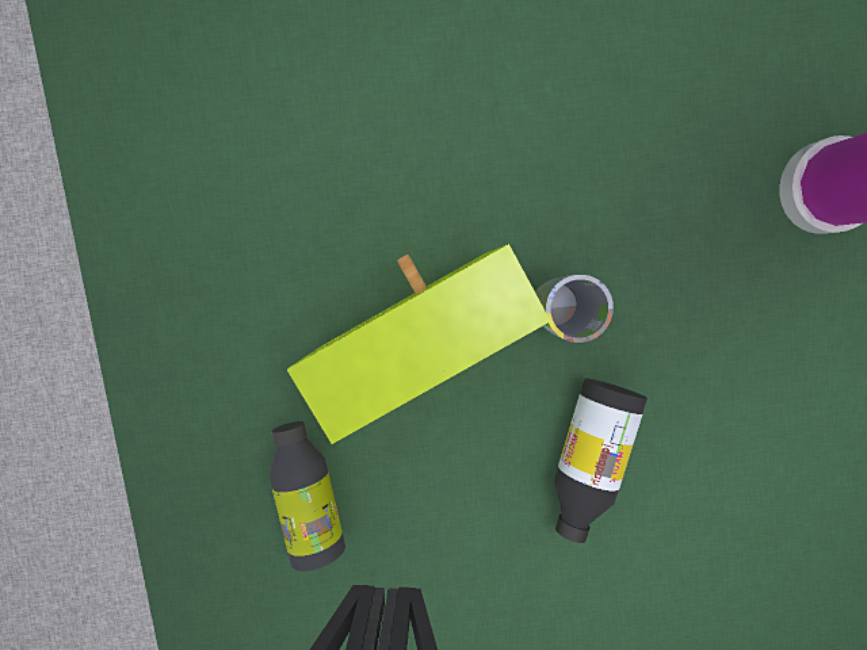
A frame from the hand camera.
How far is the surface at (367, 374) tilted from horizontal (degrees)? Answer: 0 deg.
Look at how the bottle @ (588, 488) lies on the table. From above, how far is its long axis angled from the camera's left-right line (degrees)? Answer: 75 deg.
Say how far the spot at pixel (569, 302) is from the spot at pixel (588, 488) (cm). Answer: 17 cm.
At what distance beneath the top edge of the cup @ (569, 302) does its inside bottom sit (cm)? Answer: 7 cm.
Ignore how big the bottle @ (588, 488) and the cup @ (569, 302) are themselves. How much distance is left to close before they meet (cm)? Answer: 5 cm.
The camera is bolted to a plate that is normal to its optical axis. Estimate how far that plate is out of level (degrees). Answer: 5 deg.
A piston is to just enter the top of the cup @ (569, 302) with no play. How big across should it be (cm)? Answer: 5 cm.
